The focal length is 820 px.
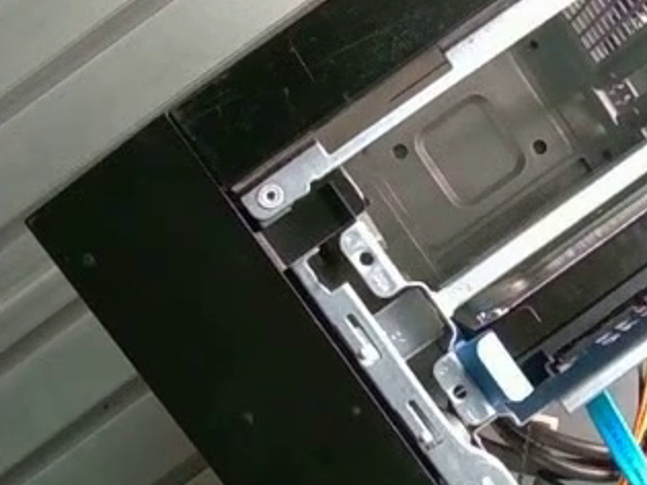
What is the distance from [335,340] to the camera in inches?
6.61

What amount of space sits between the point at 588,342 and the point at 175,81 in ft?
0.723

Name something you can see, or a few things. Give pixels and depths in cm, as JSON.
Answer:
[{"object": "disk", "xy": [637, 284], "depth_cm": 18.2}]

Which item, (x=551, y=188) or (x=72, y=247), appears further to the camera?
(x=551, y=188)

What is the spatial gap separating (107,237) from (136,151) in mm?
18

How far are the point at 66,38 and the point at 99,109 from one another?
3.1 cm

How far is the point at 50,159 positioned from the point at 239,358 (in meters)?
0.211

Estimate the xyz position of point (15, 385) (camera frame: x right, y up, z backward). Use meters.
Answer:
(-0.125, -0.059, -0.347)

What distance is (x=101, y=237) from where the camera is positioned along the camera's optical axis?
0.548 ft

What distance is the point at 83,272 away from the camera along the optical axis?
167mm

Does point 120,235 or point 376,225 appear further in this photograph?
point 376,225

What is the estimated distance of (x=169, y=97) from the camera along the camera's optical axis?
346mm

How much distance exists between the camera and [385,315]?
0.619 feet

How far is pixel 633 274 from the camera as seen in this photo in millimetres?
182

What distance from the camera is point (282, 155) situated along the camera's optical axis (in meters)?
0.168

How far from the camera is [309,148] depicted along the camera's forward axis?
0.565ft

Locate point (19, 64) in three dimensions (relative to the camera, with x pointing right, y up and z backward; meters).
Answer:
(-0.119, 0.069, -0.348)
